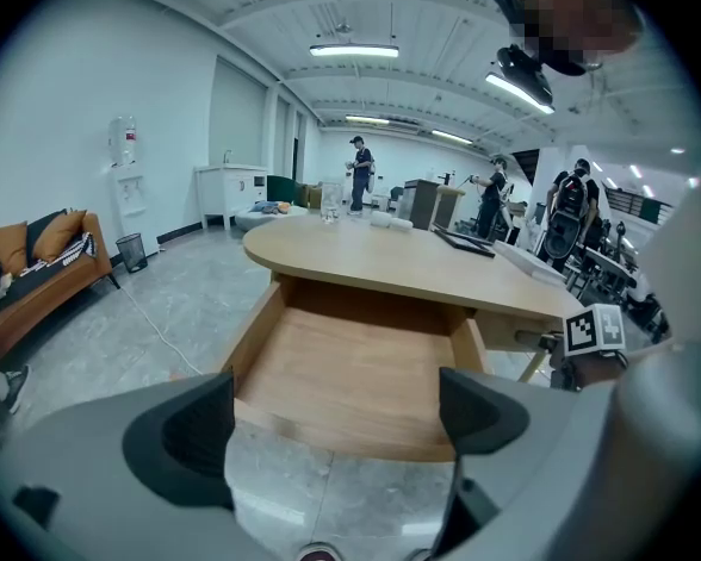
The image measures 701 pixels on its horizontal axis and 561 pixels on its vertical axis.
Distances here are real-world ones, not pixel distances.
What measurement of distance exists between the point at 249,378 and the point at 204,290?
3.112 feet

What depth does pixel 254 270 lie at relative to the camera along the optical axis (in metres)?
1.109

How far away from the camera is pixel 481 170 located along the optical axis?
4720mm

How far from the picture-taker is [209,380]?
84 mm

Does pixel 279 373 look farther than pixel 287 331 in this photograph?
No

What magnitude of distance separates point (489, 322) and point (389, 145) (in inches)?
248.02

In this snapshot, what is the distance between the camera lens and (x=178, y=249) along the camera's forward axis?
4.210ft

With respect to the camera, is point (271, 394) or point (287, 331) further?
point (287, 331)

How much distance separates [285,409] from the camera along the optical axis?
18.4 centimetres

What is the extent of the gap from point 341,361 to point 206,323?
0.737 meters

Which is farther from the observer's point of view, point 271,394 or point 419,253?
point 419,253

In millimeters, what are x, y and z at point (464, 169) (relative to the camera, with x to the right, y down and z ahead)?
(3708, -3595, 4823)

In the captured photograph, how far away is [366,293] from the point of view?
38.7 cm

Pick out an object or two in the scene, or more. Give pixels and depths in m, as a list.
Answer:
- drawer (353, 368): 0.246 m
- counter (436, 267): 0.330 m

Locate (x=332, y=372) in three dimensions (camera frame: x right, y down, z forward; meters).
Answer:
(-0.025, 0.131, 0.237)

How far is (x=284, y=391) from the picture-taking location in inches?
8.00

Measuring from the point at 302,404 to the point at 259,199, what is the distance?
114.43 inches

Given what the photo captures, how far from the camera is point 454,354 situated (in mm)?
275
